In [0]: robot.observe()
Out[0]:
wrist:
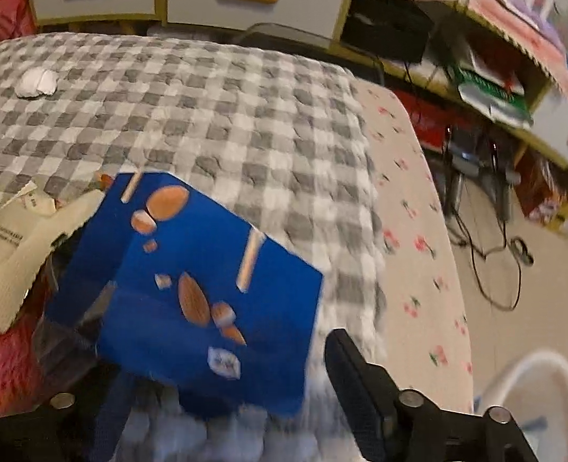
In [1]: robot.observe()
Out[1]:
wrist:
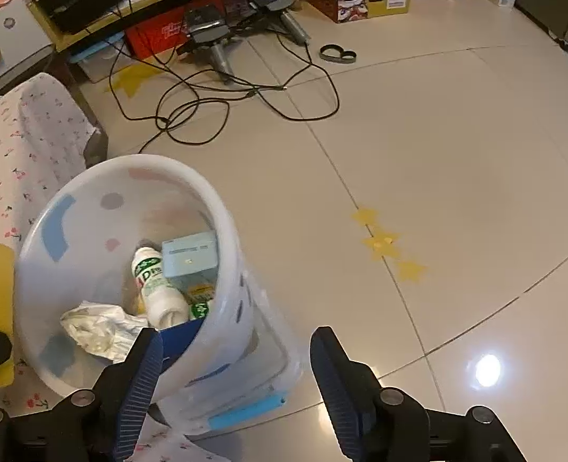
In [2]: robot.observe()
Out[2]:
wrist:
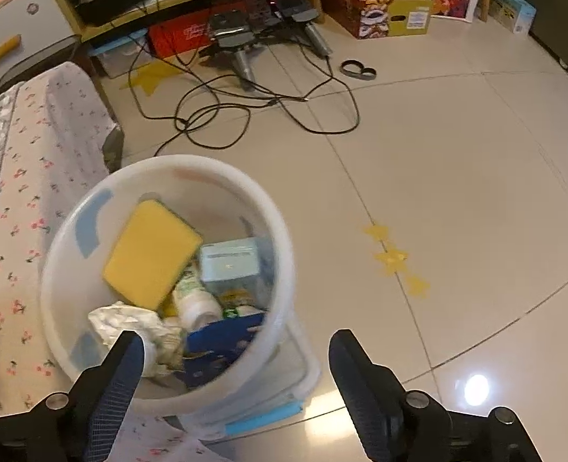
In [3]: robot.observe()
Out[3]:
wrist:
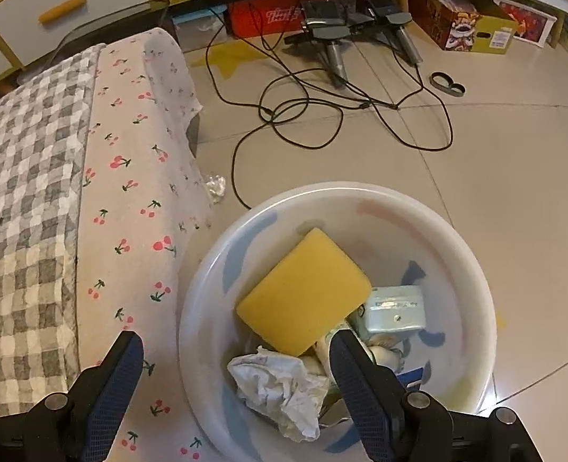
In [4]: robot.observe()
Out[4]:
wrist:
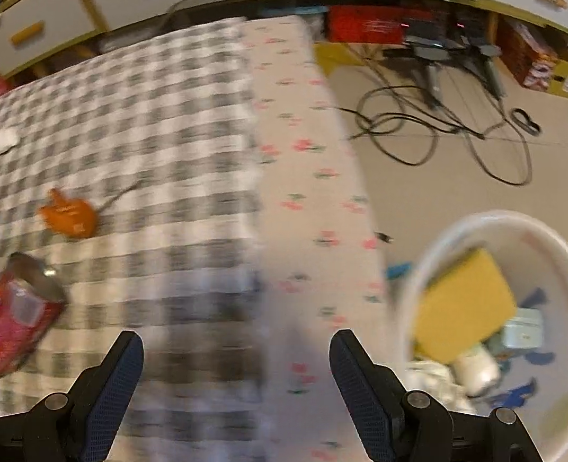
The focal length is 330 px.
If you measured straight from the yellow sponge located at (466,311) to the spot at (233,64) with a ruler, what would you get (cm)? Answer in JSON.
{"answer_cm": 28.4}
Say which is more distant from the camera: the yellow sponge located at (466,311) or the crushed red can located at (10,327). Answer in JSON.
{"answer": "yellow sponge"}
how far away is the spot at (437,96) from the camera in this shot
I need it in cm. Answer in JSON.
{"answer_cm": 61.9}
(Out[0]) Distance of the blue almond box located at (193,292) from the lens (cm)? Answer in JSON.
{"answer_cm": 10.7}
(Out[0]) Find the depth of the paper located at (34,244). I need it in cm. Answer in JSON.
{"answer_cm": 9.5}
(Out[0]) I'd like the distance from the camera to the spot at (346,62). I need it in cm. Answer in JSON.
{"answer_cm": 68.7}
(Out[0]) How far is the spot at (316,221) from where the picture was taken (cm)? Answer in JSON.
{"answer_cm": 18.9}
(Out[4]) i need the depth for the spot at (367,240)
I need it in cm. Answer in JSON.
{"answer_cm": 19.5}
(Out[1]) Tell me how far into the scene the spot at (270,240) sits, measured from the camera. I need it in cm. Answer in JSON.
{"answer_cm": 52.9}
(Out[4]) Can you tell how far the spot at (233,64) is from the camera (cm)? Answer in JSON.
{"answer_cm": 27.2}
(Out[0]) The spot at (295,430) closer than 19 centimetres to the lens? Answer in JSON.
{"answer": true}
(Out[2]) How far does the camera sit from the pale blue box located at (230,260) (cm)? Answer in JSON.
{"answer_cm": 26.1}
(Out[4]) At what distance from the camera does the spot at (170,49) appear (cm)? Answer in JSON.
{"answer_cm": 29.7}
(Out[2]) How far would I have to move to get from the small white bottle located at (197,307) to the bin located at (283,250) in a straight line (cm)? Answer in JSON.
{"answer_cm": 10.5}
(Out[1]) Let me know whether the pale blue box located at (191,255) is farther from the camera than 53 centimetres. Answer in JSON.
{"answer": false}
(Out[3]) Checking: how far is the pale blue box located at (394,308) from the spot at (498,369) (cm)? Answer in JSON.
{"answer_cm": 37.4}
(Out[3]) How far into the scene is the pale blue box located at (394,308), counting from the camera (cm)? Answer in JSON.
{"answer_cm": 22.6}
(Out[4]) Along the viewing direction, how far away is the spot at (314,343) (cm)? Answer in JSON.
{"answer_cm": 17.0}
